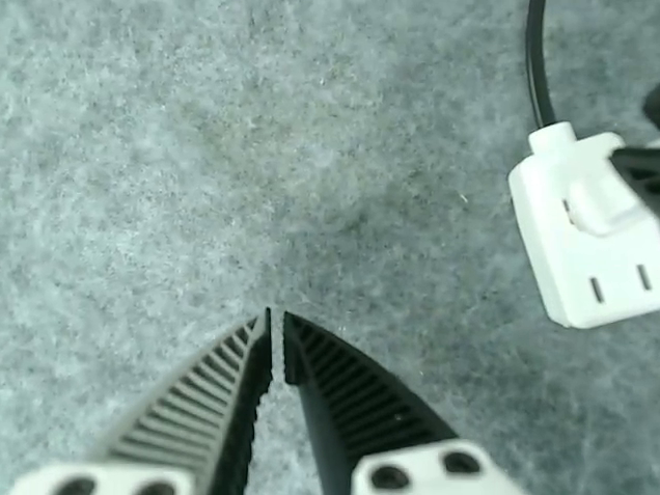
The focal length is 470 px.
distance from camera to the white plastic outlet socket block @ [588, 249]	11.9 centimeters
nearer the camera, pixel [482, 391] or pixel [167, 404]	pixel [167, 404]
the white plastic outlet socket block @ [588, 249] → pixel [307, 93] length	8.4 centimeters
pixel [365, 324] camera depth	13.9 centimeters
camera depth of pixel [391, 136]	13.3 centimeters
